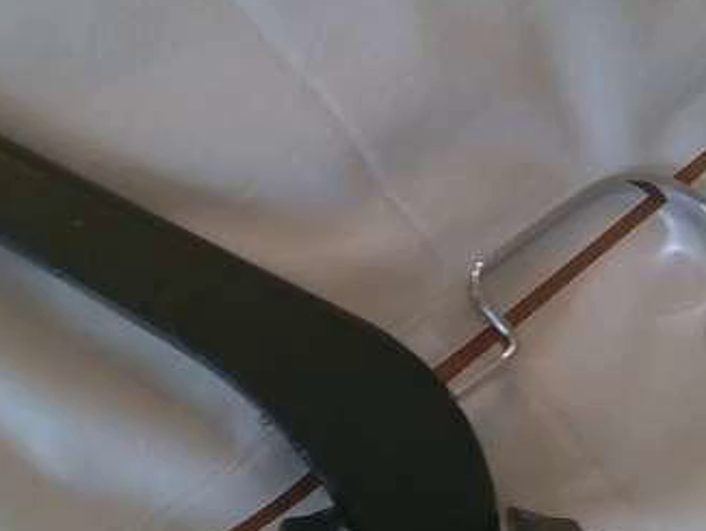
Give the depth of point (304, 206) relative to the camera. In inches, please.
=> 8.9 in
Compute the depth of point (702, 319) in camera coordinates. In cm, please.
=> 23.0 cm
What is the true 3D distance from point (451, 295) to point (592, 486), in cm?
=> 6.2 cm
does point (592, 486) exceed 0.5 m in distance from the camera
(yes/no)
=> No
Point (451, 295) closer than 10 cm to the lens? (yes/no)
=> No
